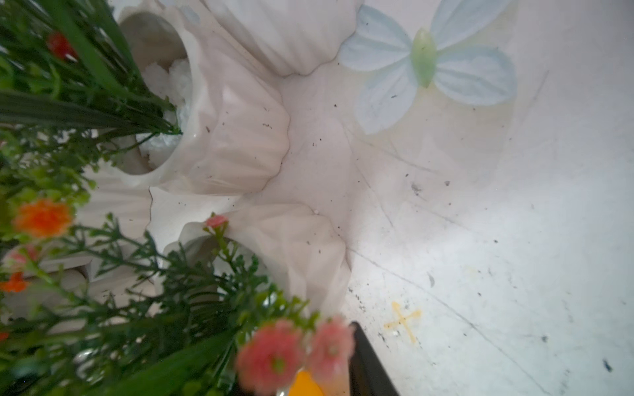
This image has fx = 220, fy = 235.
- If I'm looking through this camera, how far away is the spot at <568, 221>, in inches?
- Looks like 4.6in.
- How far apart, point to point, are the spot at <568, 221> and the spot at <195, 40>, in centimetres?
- That's roughly 20.1cm.
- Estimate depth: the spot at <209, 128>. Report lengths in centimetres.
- It's 10.6cm away.
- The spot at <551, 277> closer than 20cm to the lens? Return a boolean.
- True
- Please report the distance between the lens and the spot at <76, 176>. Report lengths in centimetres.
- Depth: 9.9cm.
